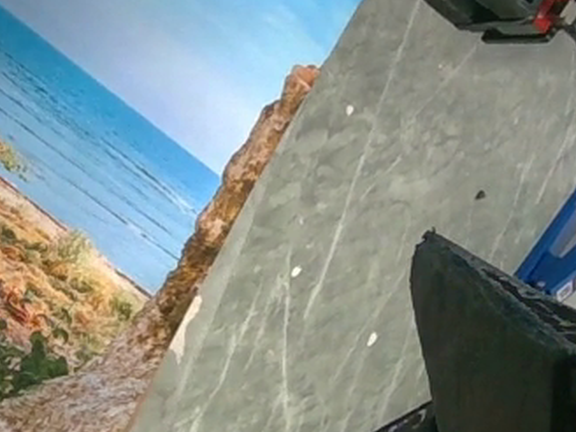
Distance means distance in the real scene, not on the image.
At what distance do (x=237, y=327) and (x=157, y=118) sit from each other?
6.01 inches

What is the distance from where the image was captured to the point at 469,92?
0.534 metres

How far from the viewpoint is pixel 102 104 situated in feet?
0.873

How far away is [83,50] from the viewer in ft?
0.838

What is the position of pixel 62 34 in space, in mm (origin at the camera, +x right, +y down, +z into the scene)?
(-77, -62, 249)

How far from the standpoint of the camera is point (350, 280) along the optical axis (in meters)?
0.473

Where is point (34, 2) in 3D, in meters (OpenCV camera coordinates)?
(-0.084, -0.070, 0.239)

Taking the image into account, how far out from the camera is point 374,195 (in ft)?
1.550

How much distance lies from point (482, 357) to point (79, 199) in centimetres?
19.0

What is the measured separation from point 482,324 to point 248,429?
336 millimetres

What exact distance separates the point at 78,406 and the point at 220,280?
10.8 centimetres

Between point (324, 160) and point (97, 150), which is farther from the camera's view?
point (324, 160)

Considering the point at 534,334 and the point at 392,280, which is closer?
the point at 534,334

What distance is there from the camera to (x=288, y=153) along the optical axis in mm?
398

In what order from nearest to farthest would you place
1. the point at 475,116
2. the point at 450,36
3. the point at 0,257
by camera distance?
the point at 0,257, the point at 450,36, the point at 475,116

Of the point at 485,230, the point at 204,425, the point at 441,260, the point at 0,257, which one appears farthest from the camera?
the point at 485,230

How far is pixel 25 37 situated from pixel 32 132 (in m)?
0.032

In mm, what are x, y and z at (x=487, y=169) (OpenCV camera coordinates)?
(148, -36, 585)

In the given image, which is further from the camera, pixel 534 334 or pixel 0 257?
pixel 0 257

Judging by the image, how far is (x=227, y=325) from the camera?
1.289 feet

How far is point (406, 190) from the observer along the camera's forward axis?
1.634 feet

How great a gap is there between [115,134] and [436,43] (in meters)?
0.278

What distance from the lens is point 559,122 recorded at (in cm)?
67.3
